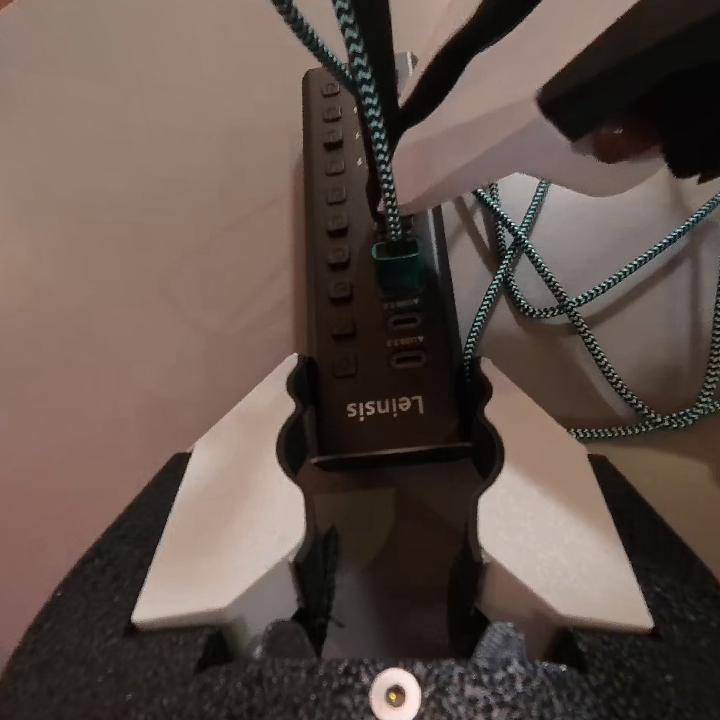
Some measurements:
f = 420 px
- What depth would a depth sensor at the camera report for the point at (193, 145)? In centimetres, please. A rough figure will do. Don't use digits.
- twenty-two centimetres
- the camera and the point at (681, 22) more than 11 centimetres apart? (yes/no)
- no
- Is the point at (3, 127) less than 12 centimetres away from where the picture was taken? (yes/no)
- no
- Based on this photo, what's the distance between the point at (66, 603) and the point at (680, 609)? In centimetres, please. A rough figure will do. Don't use digits.
- nine centimetres
- Does the camera see the point at (97, 19) from a shorter distance than the point at (66, 603)? (yes/no)
- no
- Report the depth value at the point at (326, 281). In centimetres, please. A rough figure will do. Don't use digits.
- fifteen centimetres
- What is the depth value of the point at (680, 609)? In centimetres, please. A rough figure will do. Don't use digits.
- six centimetres
